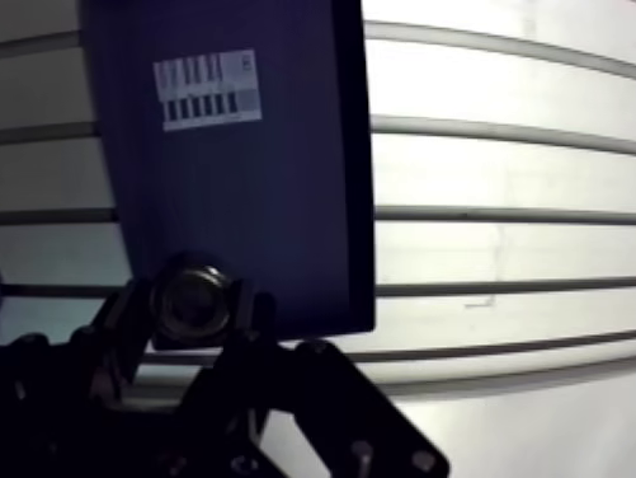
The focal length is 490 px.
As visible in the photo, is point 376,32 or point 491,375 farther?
point 491,375

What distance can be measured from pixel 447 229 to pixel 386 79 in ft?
0.31

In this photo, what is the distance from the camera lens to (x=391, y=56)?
0.24 m

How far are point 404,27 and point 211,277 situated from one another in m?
0.16

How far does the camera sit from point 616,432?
36.9 centimetres

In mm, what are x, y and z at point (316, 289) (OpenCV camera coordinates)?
(-1, 29, 278)

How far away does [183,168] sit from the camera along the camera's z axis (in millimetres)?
243

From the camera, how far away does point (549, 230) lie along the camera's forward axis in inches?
11.36

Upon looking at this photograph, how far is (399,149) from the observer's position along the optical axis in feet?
0.85

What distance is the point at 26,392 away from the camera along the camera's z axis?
10.8 cm

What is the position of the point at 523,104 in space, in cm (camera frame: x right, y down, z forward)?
(11.8, -7.6, 25.3)

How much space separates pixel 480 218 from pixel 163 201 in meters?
0.18

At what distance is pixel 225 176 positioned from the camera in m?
0.25

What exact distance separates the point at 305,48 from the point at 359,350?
18.7 cm

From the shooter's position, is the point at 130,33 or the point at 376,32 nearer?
the point at 130,33

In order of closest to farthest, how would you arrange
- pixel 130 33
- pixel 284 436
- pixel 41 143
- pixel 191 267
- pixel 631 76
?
pixel 191 267, pixel 130 33, pixel 41 143, pixel 631 76, pixel 284 436

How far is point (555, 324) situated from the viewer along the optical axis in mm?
319

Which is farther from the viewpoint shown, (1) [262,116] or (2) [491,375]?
(2) [491,375]

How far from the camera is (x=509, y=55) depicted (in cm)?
24.2

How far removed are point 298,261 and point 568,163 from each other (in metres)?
0.18

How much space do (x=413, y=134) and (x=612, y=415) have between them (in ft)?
1.04

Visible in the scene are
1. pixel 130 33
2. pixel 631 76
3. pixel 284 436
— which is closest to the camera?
pixel 130 33

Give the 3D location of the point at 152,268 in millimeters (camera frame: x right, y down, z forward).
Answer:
(-92, 17, 262)
